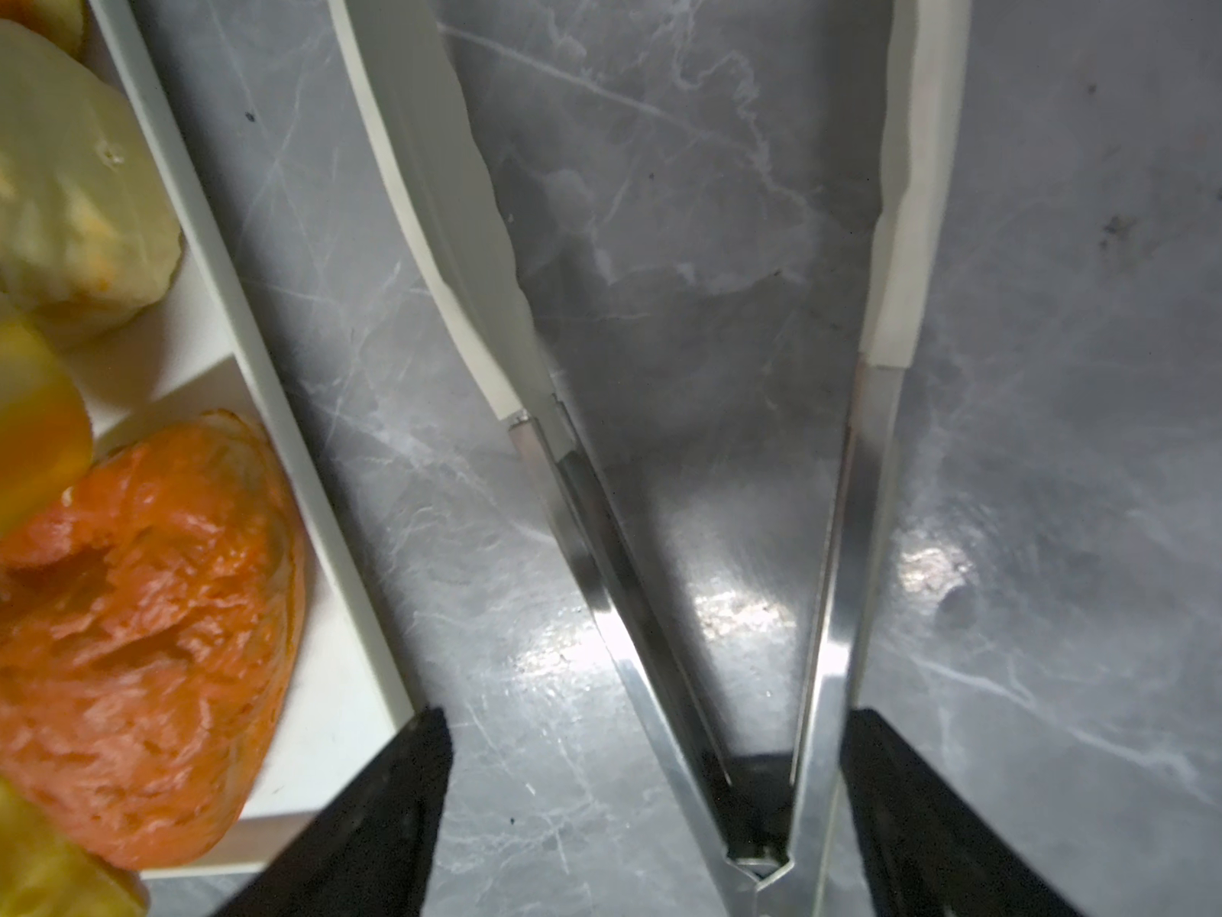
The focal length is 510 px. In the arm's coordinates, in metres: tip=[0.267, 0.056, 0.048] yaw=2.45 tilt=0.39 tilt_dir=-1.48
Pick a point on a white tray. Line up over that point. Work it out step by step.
White tray: at (182, 361)
Spot straight below the gripper: (667, 650)
Offset right in the image ≈ -0.143 m
Offset up in the image ≈ 0.062 m
Image right, in the arm's axes = (cos(yaw), sin(yaw)) = (cos(2.45), sin(2.45)) = (-0.770, 0.638)
Image up, in the arm's axes = (-sin(yaw), cos(yaw)) = (-0.638, -0.770)
Move = offset right × image right + offset up × image up = -0.143 × (-0.770, 0.638) + 0.062 × (-0.638, -0.770) = (0.071, -0.139) m
Goal = tip + move = (0.267, 0.056) + (0.071, -0.139) = (0.338, -0.083) m
Distance to move = √(0.071² + (-0.139)²) = 0.156 m
Lined up to begin with (within 0.02 m)? 0.156 ≥ 0.02, so no
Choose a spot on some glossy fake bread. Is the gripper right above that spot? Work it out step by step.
Glossy fake bread: at (111, 685)
Spot straight below the gripper: (667, 650)
Offset right in the image ≈ -0.117 m
Offset up in the image ≈ -0.002 m
Image right, in the arm's axes = (cos(yaw), sin(yaw)) = (cos(2.45), sin(2.45)) = (-0.770, 0.638)
Image up, in the arm's axes = (-sin(yaw), cos(yaw)) = (-0.638, -0.770)
Move = offset right × image right + offset up × image up = -0.117 × (-0.770, 0.638) + (-0.002) × (-0.638, -0.770) = (0.091, -0.073) m
Goal = tip + move = (0.267, 0.056) + (0.091, -0.073) = (0.358, -0.017) m
Distance to move = √(0.091² + (-0.073)²) = 0.117 m
Lined up (within 0.02 m)? 0.117 ≥ 0.02, so no
